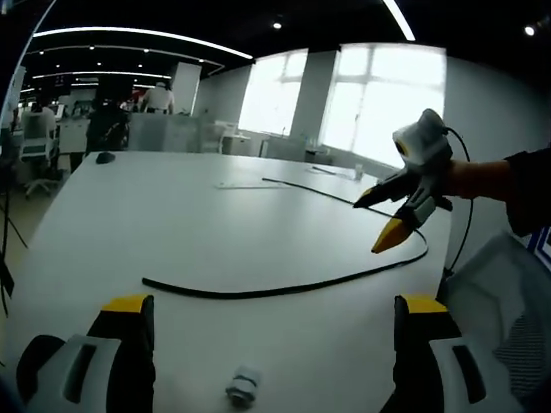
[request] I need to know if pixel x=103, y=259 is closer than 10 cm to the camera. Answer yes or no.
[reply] no
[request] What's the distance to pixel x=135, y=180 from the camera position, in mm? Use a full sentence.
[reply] From where the picture was taken, pixel x=135, y=180 is about 512 mm away.
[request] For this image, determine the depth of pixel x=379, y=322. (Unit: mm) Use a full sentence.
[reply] From the lens, pixel x=379, y=322 is about 218 mm away.
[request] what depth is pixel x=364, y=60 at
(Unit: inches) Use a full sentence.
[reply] In camera coordinates, pixel x=364, y=60 has a depth of 92.8 in.
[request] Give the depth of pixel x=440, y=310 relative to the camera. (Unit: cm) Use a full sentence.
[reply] From the viewpoint of this photo, pixel x=440, y=310 is 6.9 cm away.
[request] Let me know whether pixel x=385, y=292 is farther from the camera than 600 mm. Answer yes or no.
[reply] no
